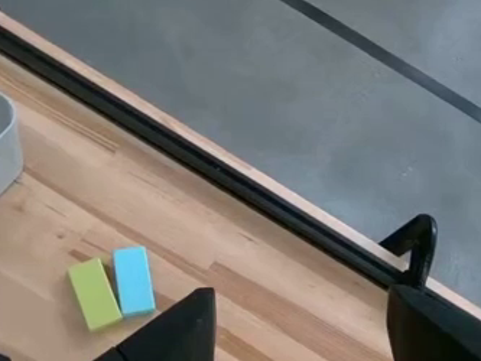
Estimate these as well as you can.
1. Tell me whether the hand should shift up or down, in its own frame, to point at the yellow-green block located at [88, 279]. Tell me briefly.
It's down.
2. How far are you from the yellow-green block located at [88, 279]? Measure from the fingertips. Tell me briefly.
About 35.1 cm.
